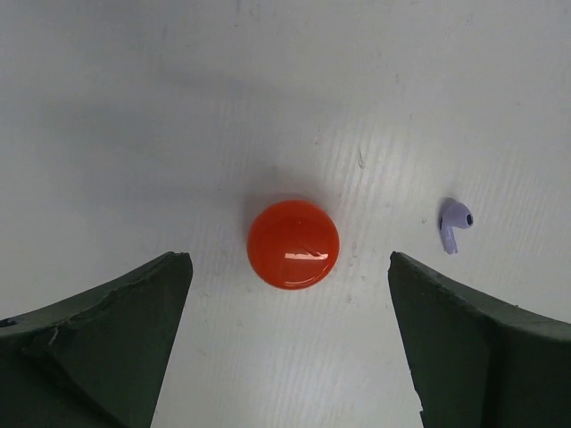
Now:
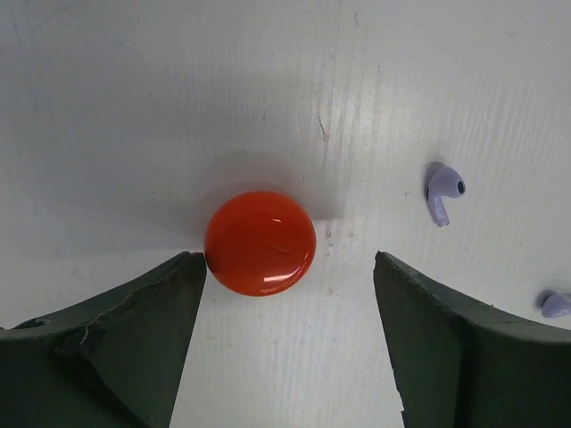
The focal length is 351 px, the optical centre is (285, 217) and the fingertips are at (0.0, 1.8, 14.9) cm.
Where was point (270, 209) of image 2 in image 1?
[307, 217]
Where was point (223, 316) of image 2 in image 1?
[253, 306]
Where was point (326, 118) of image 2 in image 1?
[364, 149]
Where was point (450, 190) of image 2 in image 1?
[460, 221]
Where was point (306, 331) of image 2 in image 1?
[323, 333]
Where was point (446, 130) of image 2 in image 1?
[460, 172]
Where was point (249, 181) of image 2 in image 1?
[295, 191]
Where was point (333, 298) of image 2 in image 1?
[350, 306]
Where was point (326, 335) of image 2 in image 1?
[340, 340]
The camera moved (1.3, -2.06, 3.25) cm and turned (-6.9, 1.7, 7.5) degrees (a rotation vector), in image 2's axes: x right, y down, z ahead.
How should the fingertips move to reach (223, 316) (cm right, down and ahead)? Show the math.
Match in image 1: (253, 306)
Lens distortion: small
With the camera's turn undone = (253, 306) rotated by (6.9, -1.7, -7.5) degrees = (252, 266)
Parallax in y = 266 - 316 = -50 px
Pixels from centre = 266 - 217 = 49 px
Depth = (focal length · move down - pixels from centre · move ahead) / parallax = (351 · (-2.06) - 49 · 3.25) / (-50) = (-723.06 - 159.25) / (-50) = -882.31 / (-50) = 17.6 cm
Right of the camera = (x - centre x) · depth / focal length = (223 - 285) · 17.6 / 351 = -3.1 cm
Down from the camera = (y - centre y) · depth / focal length = (316 - 217) · 17.6 / 351 = 5.0 cm
Offset = (right, down, depth) - fingertips = (-3.1, 5.0, 17.6) - (0.0, 1.8, 14.9) = (-3.1, 3.2, 2.7) cm
Would closing now pinch that exact spot? no
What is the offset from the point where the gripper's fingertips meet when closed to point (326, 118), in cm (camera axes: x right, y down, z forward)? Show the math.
Match in image 1: (364, 149)
Lens distortion: small
With the camera's turn undone = (364, 149) rotated by (6.9, -1.7, -7.5) degrees = (343, 95)
Parallax in y = 95 - 118 = -23 px
Pixels from centre = 95 - 217 = -122 px
Depth = (focal length · move down - pixels from centre · move ahead) / parallax = (351 · (-2.06) - (-122) · 3.25) / (-23) = (-723.06 - (-396.5)) / (-23) = -326.56 / (-23) = 14.2 cm
Right of the camera = (x - centre x) · depth / focal length = (326 - 285) · 14.2 / 351 = 1.7 cm
Down from the camera = (y - centre y) · depth / focal length = (118 - 217) · 14.2 / 351 = -4.0 cm
Offset = (right, down, depth) - fingertips = (1.7, -4.0, 14.2) - (0.0, 1.8, 14.9) = (1.7, -5.8, -0.7) cm
Would closing now pinch that exact spot? no
